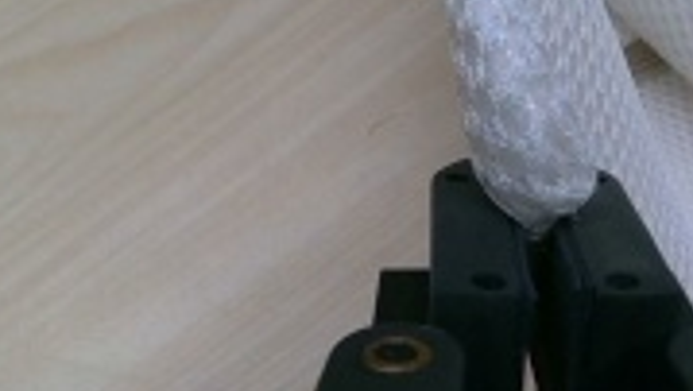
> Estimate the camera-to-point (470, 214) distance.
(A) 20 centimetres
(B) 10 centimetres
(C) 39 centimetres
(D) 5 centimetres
B
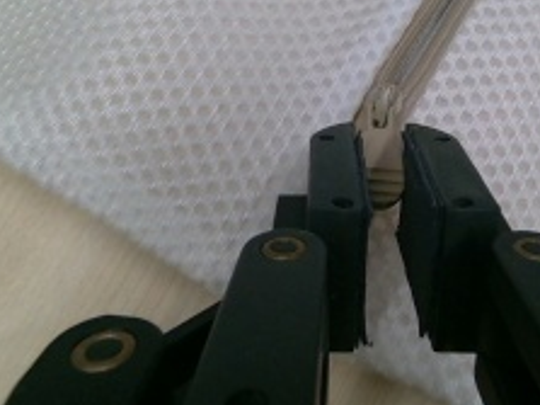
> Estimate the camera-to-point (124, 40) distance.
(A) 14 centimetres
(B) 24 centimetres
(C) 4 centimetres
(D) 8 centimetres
A
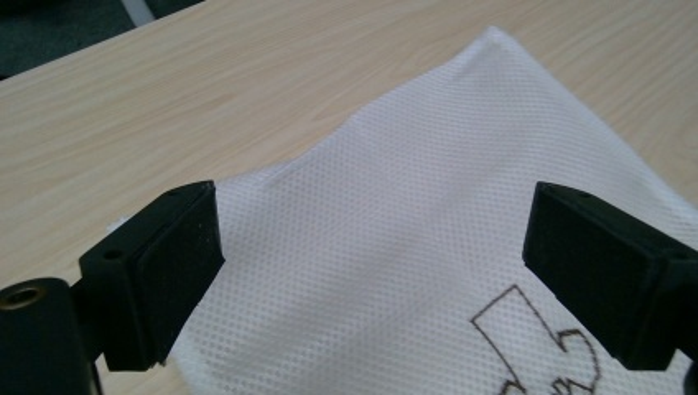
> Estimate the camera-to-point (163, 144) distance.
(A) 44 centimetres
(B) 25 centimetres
B
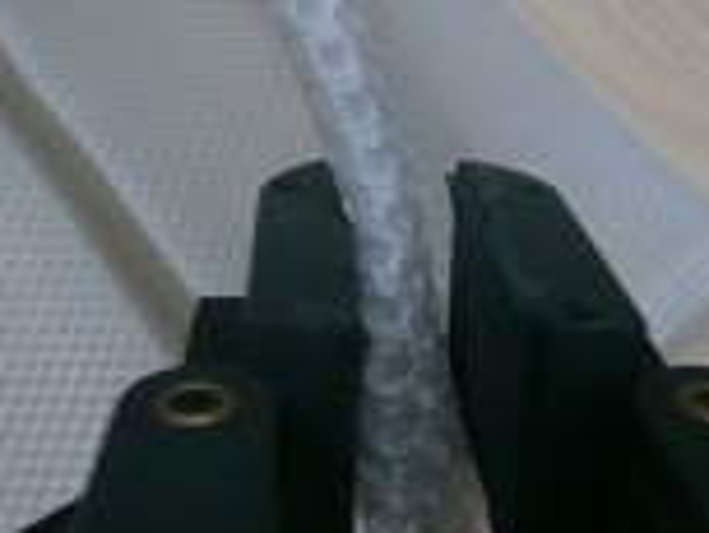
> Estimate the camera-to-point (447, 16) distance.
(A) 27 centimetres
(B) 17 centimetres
A
